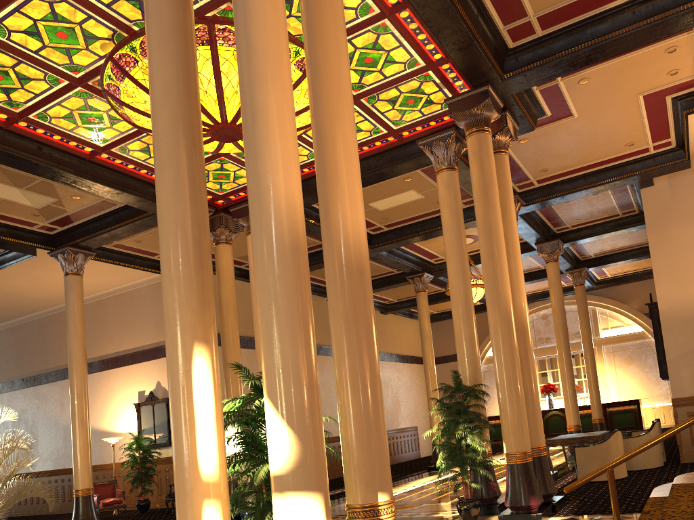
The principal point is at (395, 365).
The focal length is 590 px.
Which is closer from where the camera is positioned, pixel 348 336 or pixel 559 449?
pixel 348 336

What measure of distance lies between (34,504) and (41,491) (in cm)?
1307

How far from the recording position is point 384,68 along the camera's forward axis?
7857 millimetres

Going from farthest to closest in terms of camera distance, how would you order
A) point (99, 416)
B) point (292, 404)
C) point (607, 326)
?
point (607, 326), point (99, 416), point (292, 404)

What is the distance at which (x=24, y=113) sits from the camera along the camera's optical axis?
7859 millimetres

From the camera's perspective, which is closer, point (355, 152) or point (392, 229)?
point (355, 152)

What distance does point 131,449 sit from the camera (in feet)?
48.7

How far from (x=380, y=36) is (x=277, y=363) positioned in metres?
5.43

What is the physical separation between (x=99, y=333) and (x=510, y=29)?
14.4 meters

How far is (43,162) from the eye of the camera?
874 cm

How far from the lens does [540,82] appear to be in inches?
319

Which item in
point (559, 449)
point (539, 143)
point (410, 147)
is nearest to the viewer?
point (410, 147)

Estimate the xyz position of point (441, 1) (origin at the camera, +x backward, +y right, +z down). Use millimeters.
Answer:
(-6308, 461, -3899)

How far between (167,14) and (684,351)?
11.3 m

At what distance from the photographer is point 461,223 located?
9.21 m

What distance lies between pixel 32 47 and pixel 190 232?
465 cm

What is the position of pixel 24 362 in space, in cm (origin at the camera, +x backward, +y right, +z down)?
(-1889, -1184, -7)

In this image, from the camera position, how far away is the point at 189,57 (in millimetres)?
4270

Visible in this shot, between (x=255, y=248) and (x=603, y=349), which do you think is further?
(x=603, y=349)

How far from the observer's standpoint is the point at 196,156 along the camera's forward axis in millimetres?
4196

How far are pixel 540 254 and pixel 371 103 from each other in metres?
8.57

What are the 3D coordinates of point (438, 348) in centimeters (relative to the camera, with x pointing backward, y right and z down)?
(-2696, 207, -76)

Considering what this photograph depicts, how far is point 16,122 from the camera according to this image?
26.3ft
